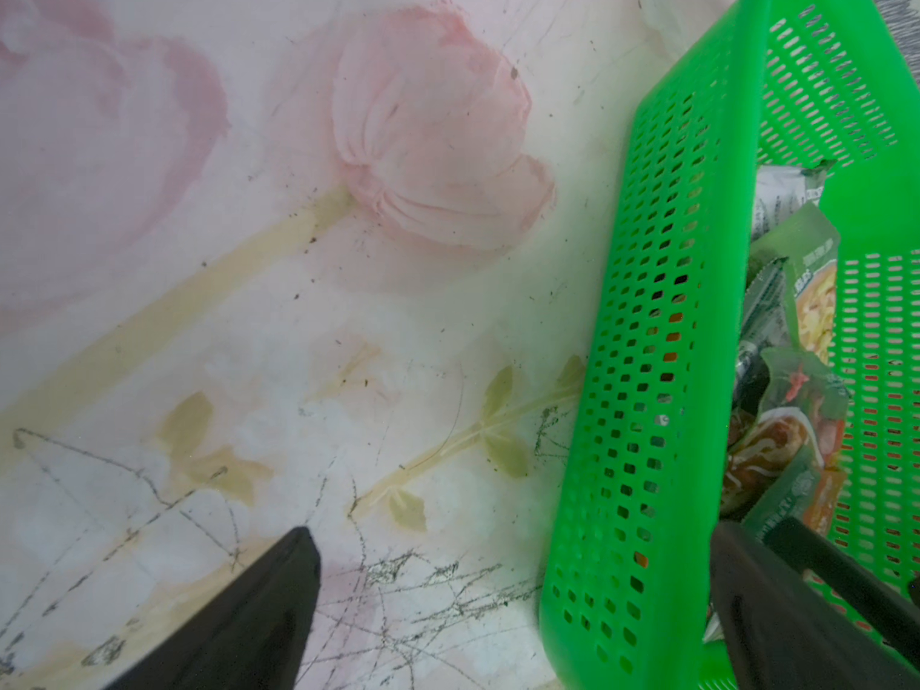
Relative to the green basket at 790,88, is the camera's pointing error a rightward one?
No
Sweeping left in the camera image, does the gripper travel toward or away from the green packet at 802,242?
Away from
